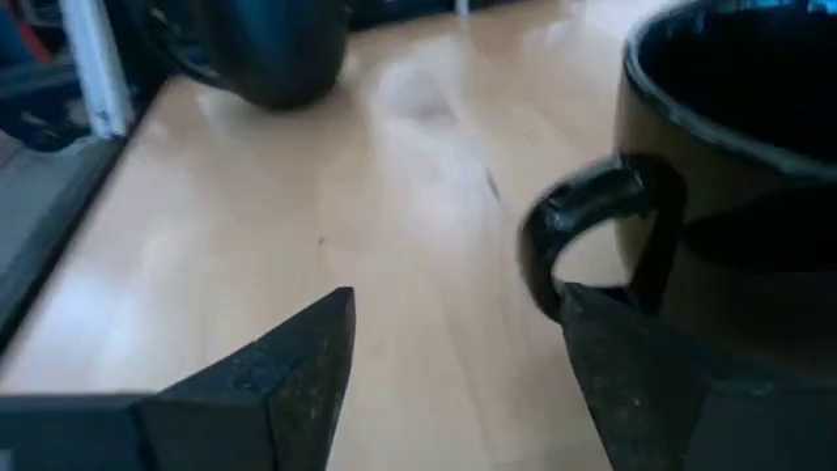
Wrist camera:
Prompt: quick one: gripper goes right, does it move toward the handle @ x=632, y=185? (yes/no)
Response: Yes.

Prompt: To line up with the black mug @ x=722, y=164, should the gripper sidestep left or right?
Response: Right.

